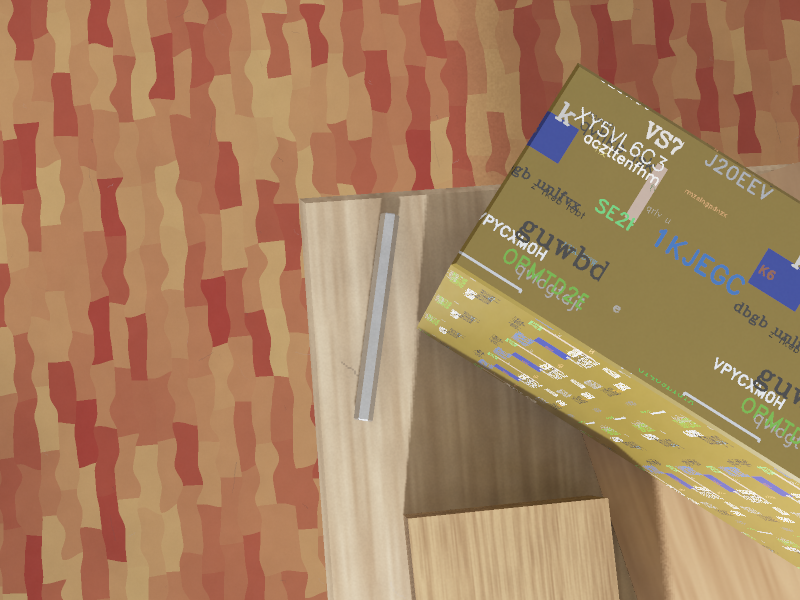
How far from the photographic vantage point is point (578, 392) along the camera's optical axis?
51.8 centimetres

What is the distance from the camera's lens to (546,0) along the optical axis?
4.770ft

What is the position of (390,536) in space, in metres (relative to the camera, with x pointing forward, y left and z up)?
(0.624, 0.003, -0.078)

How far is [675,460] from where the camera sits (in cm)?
53.5

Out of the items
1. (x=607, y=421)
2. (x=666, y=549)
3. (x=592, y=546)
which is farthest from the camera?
(x=666, y=549)

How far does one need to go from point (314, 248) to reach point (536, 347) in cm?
16.9

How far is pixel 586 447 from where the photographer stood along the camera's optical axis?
628 mm

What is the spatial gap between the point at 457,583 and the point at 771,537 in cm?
9.7

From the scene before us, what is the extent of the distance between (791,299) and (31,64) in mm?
1091

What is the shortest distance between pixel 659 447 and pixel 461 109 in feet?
3.070

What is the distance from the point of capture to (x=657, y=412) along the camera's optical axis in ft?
1.495

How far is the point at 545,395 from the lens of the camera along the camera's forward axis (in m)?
0.582

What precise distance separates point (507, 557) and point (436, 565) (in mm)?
22

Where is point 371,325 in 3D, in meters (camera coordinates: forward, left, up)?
(0.624, 0.009, -0.008)

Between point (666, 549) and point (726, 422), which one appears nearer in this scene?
point (726, 422)

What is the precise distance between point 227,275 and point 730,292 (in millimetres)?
1023

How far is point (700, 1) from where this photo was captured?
4.781 ft

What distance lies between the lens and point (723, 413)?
1.390 feet

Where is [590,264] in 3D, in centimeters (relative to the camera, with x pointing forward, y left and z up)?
(42.6, -4.3, 0.8)

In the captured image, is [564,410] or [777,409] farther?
[564,410]

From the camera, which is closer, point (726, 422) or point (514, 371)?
point (726, 422)

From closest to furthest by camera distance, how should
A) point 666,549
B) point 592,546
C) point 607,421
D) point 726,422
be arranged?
point 726,422 → point 607,421 → point 592,546 → point 666,549

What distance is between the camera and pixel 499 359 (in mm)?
562
